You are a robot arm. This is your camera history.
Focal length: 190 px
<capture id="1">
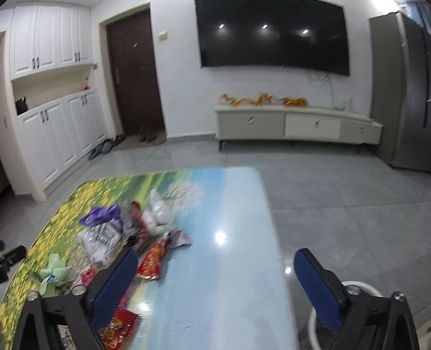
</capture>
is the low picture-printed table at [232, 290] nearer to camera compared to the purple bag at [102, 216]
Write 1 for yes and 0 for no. 1
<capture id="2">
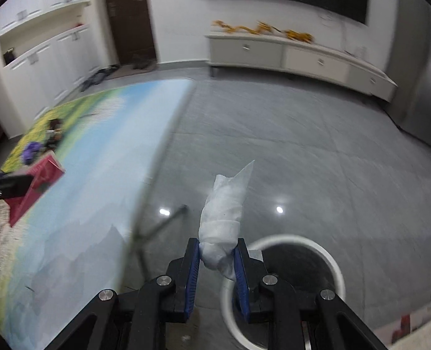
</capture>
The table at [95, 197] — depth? 7.7 inches
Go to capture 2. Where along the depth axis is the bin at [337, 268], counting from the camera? 11.7 inches
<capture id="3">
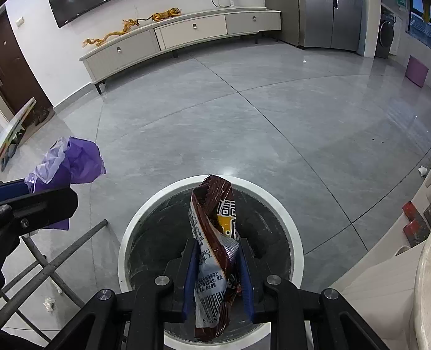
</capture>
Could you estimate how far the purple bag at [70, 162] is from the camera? 3.6 inches
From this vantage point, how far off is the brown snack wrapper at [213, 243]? 3.8 inches
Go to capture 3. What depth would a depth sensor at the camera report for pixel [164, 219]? 11.8 inches
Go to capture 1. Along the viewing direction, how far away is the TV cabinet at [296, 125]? 63.8 inches
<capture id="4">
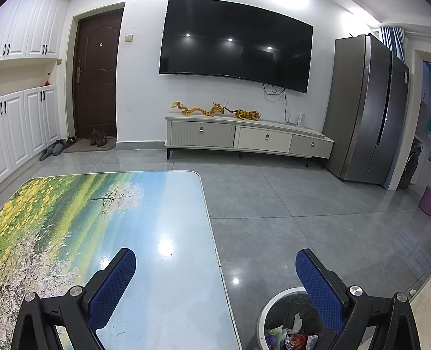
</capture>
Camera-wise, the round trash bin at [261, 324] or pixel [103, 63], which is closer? The round trash bin at [261, 324]
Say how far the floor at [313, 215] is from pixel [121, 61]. 88.1 inches
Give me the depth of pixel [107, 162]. 65.7 inches
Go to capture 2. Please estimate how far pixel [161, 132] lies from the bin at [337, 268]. 16.1 inches
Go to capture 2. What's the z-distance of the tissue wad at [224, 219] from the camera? 4.4 inches
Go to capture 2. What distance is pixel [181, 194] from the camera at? 29.7 inches
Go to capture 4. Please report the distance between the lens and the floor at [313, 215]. 46.5 inches
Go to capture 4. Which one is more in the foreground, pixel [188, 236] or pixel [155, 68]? Pixel [188, 236]
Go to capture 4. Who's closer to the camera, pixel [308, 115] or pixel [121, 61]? Pixel [121, 61]
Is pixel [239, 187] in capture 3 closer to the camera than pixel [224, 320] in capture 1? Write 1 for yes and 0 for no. 0
